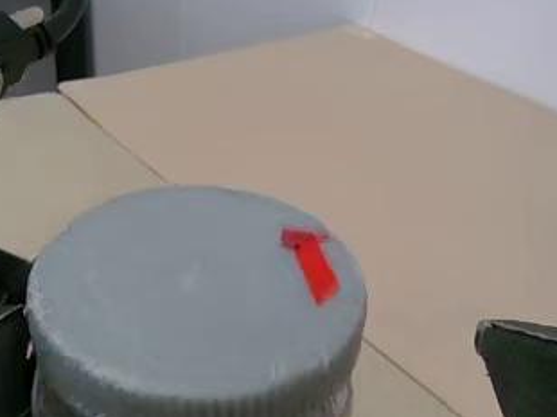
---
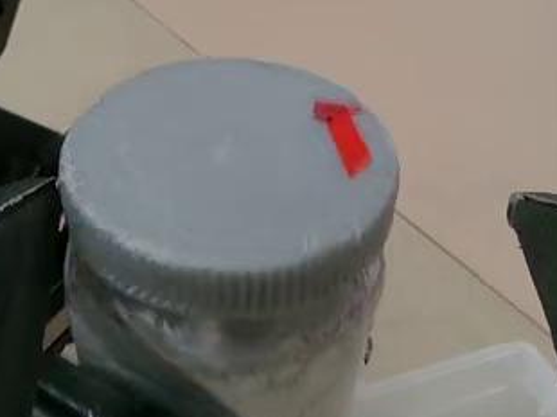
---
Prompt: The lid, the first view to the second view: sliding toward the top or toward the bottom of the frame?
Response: toward the top

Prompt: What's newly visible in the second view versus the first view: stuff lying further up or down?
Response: down

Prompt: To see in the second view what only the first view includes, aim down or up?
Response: up

